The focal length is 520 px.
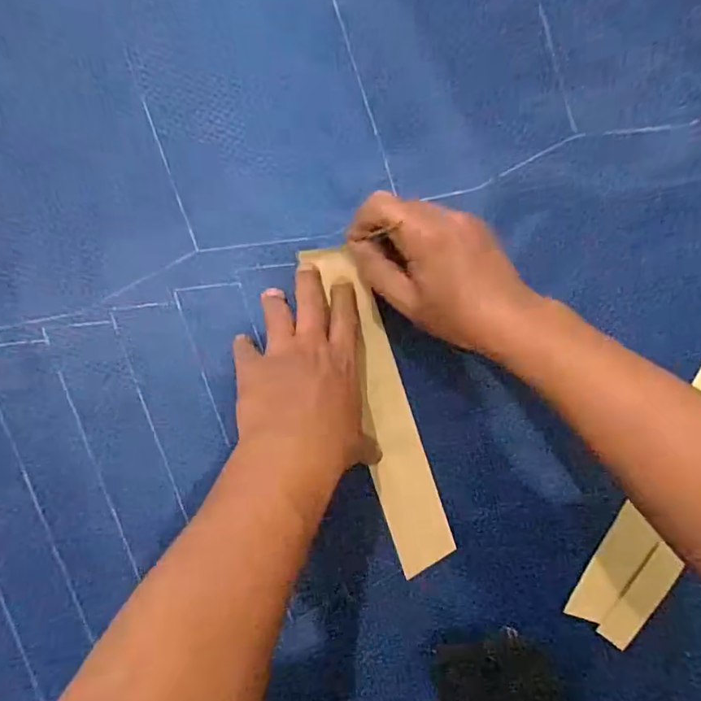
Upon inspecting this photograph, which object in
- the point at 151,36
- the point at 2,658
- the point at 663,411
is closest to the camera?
the point at 663,411

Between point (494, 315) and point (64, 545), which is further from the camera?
point (64, 545)

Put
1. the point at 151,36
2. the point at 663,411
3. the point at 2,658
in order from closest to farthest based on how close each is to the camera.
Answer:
1. the point at 663,411
2. the point at 2,658
3. the point at 151,36

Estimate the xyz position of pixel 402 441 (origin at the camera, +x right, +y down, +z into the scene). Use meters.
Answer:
(0.043, 0.073, 0.402)

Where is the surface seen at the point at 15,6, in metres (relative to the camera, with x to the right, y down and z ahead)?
(-0.240, -0.246, 0.409)

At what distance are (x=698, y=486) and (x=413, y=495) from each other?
7.79 inches

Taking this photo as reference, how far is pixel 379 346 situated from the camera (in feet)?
1.326

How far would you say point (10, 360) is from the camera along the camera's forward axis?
39.3 centimetres

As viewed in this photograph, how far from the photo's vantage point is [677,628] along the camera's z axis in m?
0.385

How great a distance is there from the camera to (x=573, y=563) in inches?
16.18

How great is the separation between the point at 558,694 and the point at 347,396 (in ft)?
1.003

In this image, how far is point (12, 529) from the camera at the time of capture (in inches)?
15.31

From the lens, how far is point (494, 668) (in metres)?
0.393

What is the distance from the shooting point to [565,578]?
1.347ft

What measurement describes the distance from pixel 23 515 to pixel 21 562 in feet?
0.114

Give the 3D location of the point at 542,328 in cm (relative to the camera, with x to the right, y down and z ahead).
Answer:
(11.9, -1.3, 31.1)

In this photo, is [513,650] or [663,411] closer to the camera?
[663,411]

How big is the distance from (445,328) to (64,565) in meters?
0.330

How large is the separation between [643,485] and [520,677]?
217 millimetres

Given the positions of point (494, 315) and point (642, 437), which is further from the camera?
point (494, 315)

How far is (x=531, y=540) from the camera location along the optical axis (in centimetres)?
42.3

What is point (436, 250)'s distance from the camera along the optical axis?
31.4 centimetres
